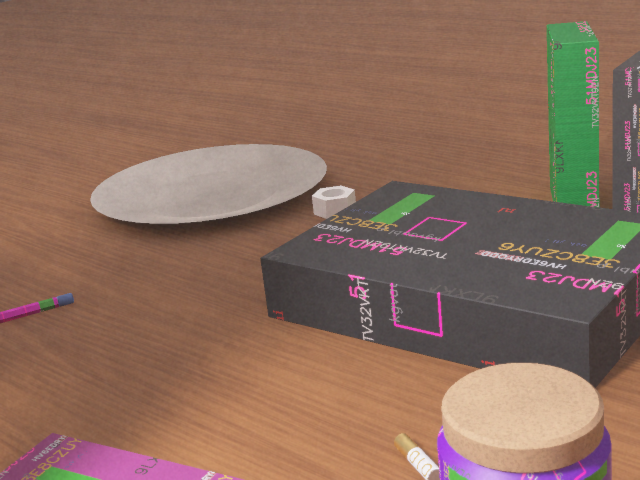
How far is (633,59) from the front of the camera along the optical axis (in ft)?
2.67

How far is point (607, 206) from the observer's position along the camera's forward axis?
3.172ft

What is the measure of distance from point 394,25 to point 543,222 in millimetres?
1233

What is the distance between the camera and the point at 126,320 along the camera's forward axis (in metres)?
0.84

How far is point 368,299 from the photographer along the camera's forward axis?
747 mm

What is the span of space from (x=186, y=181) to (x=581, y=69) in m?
0.48

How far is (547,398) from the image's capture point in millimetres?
431

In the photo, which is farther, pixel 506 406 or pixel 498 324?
pixel 498 324

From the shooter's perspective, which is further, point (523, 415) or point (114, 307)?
point (114, 307)

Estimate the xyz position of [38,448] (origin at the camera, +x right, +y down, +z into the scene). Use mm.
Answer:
(-172, 127, 614)

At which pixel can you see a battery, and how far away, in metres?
(417, 457), 0.600 metres

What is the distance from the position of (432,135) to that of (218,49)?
0.80 m

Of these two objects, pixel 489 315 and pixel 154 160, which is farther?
pixel 154 160

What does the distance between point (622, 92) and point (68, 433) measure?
1.613 ft

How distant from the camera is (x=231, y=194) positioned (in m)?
1.11

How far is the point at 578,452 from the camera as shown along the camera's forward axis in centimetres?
40.8

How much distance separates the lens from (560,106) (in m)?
0.90

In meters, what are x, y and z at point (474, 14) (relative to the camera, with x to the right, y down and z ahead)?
(0.305, -0.446, 1.987)
